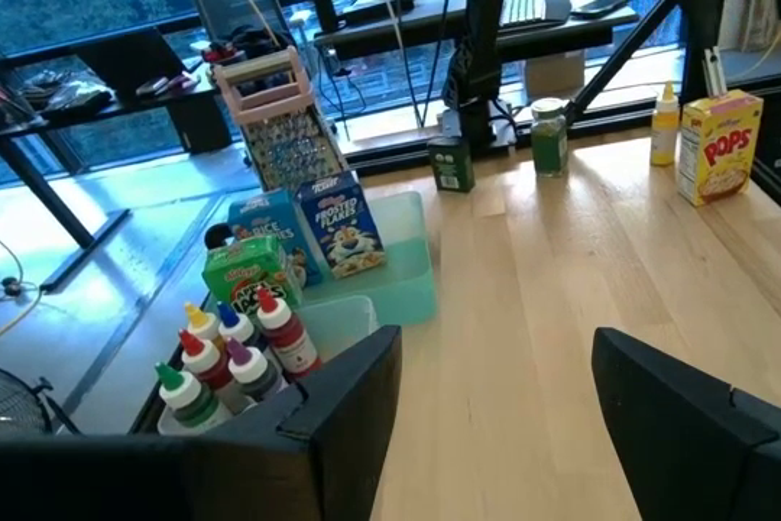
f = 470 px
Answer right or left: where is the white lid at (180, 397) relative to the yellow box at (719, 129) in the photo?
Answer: left
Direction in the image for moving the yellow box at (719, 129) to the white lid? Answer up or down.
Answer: down
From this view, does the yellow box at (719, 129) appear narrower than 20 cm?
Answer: yes
